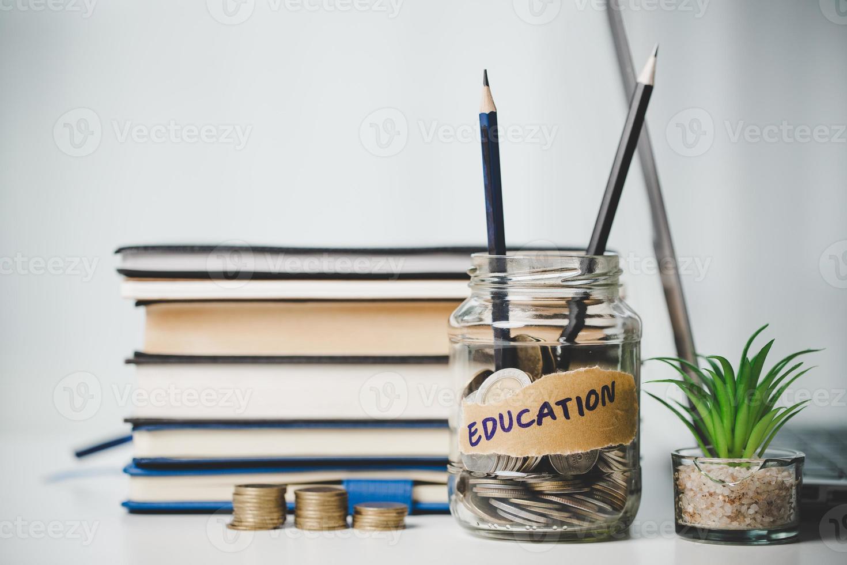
For this image, determine the depth of the dark blue pencil located at 495,214.
a) 0.889 m
b) 0.441 m
c) 0.108 m
d) 0.219 m
Answer: b) 0.441 m
Estimate depth: the jar lip thread located at 544,270.
a) 0.925 m
b) 1.964 m
c) 0.436 m
Answer: c) 0.436 m
Hey, which is nearer the camera, the black pencil located at 613,191 or point 821,204?
a) point 821,204
b) the black pencil located at 613,191
Answer: b) the black pencil located at 613,191
Range to the glass jar located at 545,398?
a) 0.845 m
b) 0.104 m
c) 0.420 m
d) 0.209 m
Answer: c) 0.420 m
What distance is there between the stack of book located at 290,373 and the jar lip thread located at 544,270?
a) 0.246 m
b) 0.118 m
Answer: b) 0.118 m
From where this photo was taken, how far away is the stack of book located at 290,373?
a) 0.238 m
b) 0.483 m
Answer: b) 0.483 m
